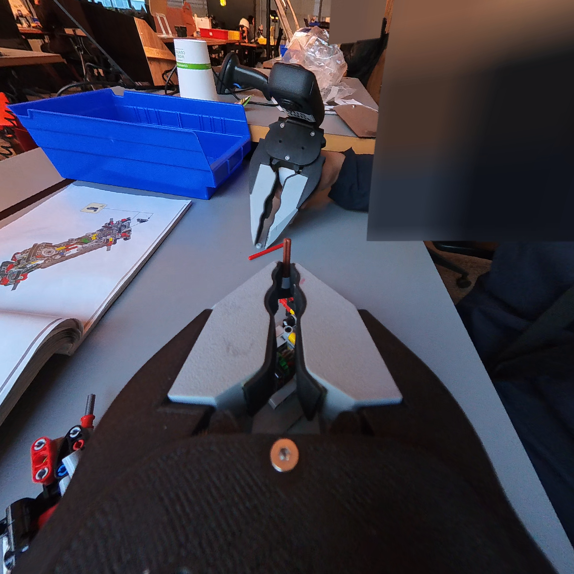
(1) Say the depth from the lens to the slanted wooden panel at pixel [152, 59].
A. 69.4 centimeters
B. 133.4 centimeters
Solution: A.
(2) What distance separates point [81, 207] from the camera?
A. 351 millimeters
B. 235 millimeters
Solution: A.
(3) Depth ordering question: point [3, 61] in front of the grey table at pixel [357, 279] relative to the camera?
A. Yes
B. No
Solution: B.
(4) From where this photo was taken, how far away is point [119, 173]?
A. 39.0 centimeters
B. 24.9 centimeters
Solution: A.
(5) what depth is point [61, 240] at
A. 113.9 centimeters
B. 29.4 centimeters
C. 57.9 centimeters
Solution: B.
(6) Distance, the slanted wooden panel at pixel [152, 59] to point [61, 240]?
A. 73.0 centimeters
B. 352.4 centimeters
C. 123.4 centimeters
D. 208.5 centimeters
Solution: A.
